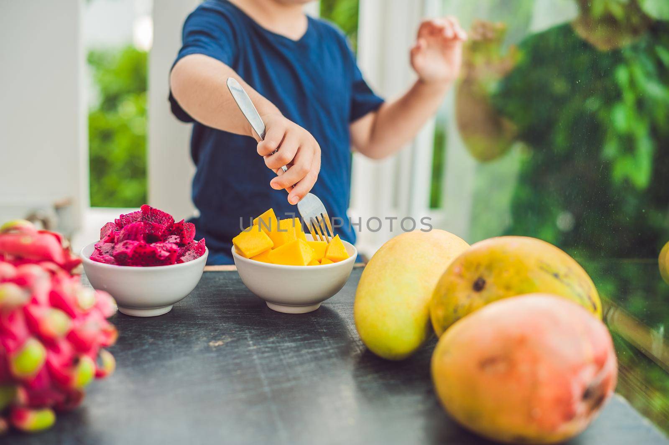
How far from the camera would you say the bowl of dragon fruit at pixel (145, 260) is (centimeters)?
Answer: 59.3 cm, roughly.
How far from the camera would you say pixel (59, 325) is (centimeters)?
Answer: 44.7 cm, roughly.
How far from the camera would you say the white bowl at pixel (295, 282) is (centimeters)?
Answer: 61.6 cm, roughly.
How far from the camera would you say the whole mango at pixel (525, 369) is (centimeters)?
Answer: 43.8 cm, roughly.
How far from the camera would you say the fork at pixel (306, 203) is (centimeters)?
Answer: 70.6 cm, roughly.
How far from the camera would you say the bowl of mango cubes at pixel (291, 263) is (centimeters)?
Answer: 62.4 cm, roughly.
